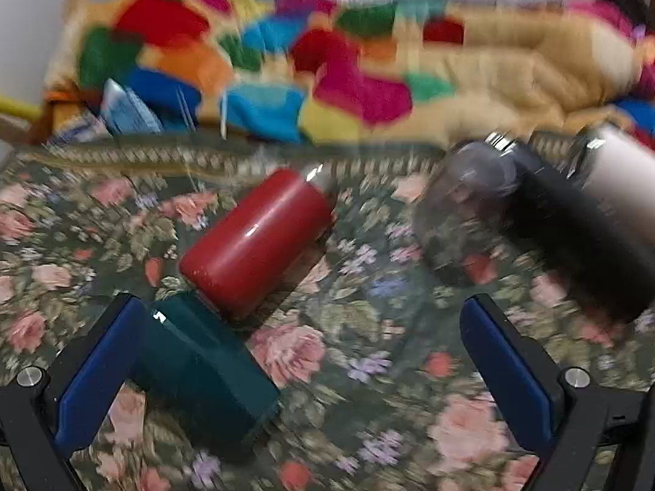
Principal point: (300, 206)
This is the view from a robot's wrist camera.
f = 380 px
### Give the position of the red flask in the camera frame (x right, y down, z forward), in cm.
[-4.2, 4.6, 23.9]

